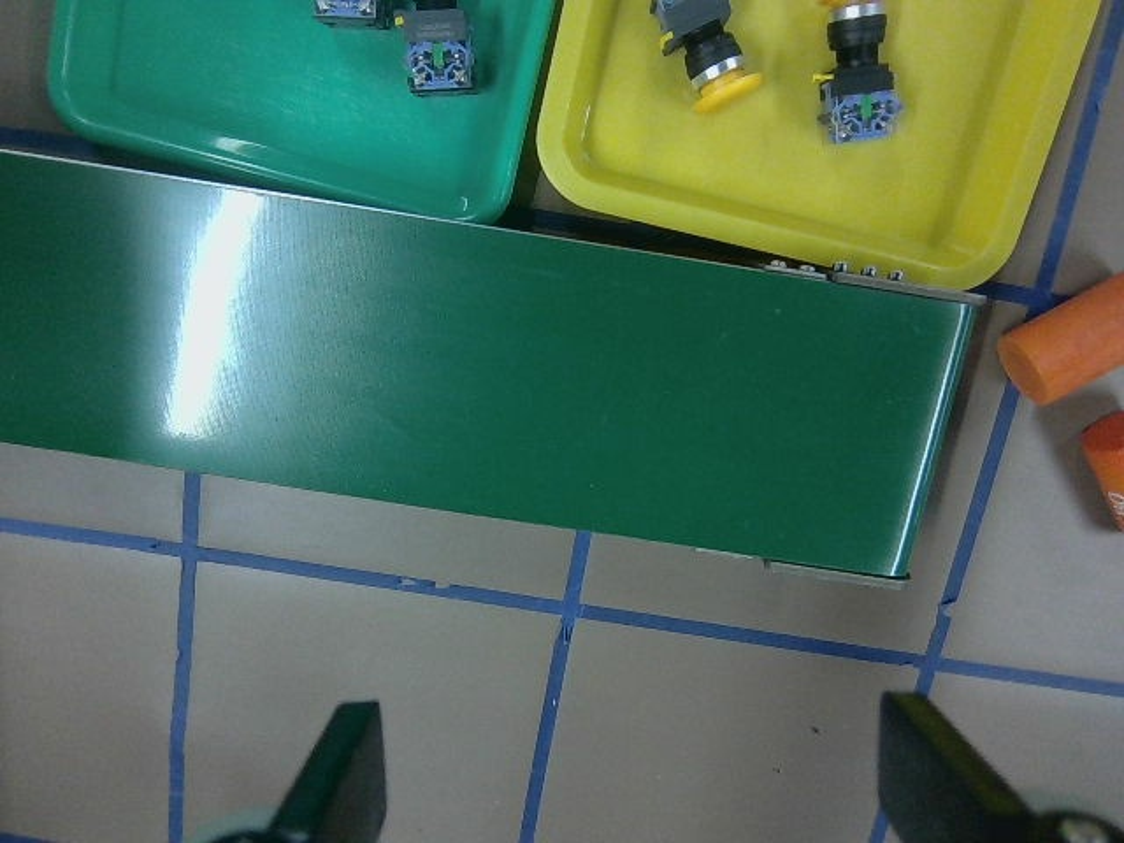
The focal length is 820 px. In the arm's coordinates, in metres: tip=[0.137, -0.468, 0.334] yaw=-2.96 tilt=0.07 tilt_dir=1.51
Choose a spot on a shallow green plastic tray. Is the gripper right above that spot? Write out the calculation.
Shallow green plastic tray: pixel (252, 92)
Where the gripper would land: (597, 443)
Offset right in the picture: about -0.186 m
Offset up in the picture: about 0.190 m
Picture right, in the arm's axes = (cos(yaw), sin(yaw)) = (cos(-2.96), sin(-2.96)) = (-0.984, -0.181)
Picture up, in the arm's axes = (-sin(yaw), cos(yaw)) = (0.181, -0.984)
Move = offset right * picture right + offset up * picture up = -0.186 * (-0.984, -0.181) + 0.190 * (0.181, -0.984) = (0.217, -0.153) m
New position = tip + move = (0.137, -0.468) + (0.217, -0.153) = (0.354, -0.621) m
Length of the move = sqrt(0.217^2 + (-0.153)^2) = 0.266 m
Lined up (within 0.02 m)? 0.266 >= 0.02, so no
